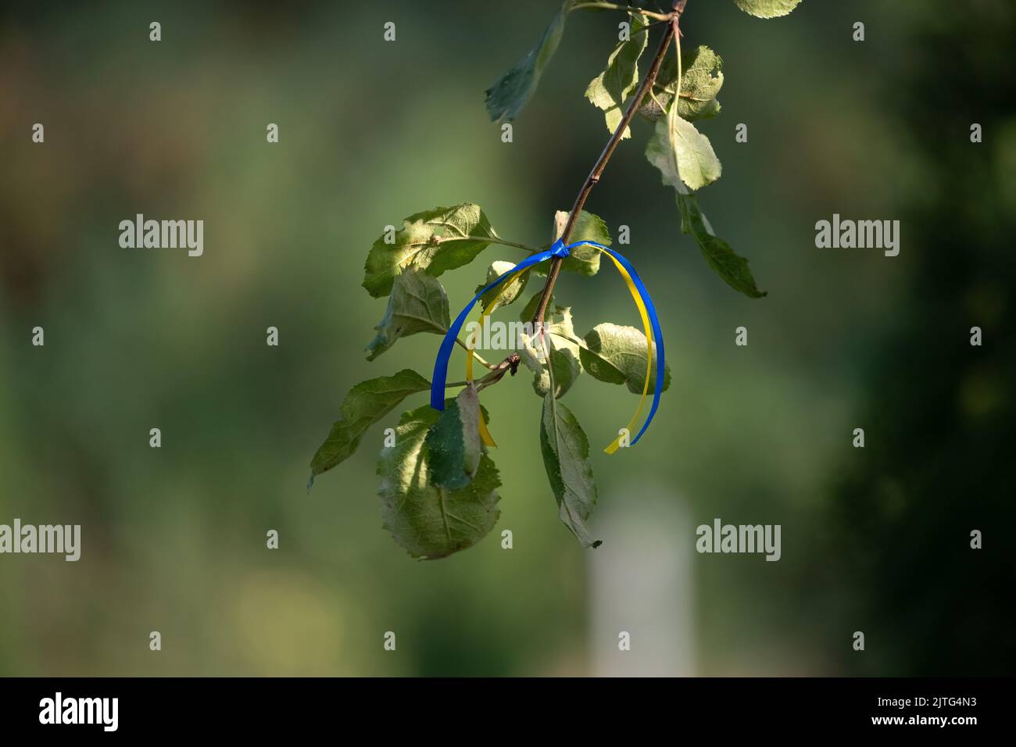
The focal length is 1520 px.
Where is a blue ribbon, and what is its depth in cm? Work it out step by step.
Pixel: (531, 263)
Edge pixels: (441, 341), (654, 312)
Span in the image = sqrt((654 - 441)^2 + (341 - 312)^2) = 215 px
Real span: about 9.6 cm
Distance from the camera = focal length * real span / span in the image = 1520 * 9.6 / 215 = 67.9 cm
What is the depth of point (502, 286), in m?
0.723
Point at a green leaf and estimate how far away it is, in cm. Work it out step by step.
Pixel: (568, 467)
Edge pixels: (548, 394), (586, 545)
Span in the image = sqrt((586 - 548)^2 + (545 - 394)^2) = 156 px
Real span: about 7.1 cm
Distance from the camera = focal length * real span / span in the image = 1520 * 7.1 / 156 = 69.2 cm
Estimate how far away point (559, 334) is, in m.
0.736
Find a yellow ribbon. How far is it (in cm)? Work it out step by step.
Pixel: (649, 351)
Edge pixels: (466, 369), (652, 338)
Span in the image = sqrt((652 - 466)^2 + (369 - 338)^2) = 189 px
Real span: about 8.6 cm
Distance from the camera = focal length * real span / span in the image = 1520 * 8.6 / 189 = 69.2 cm
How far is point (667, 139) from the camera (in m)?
0.672
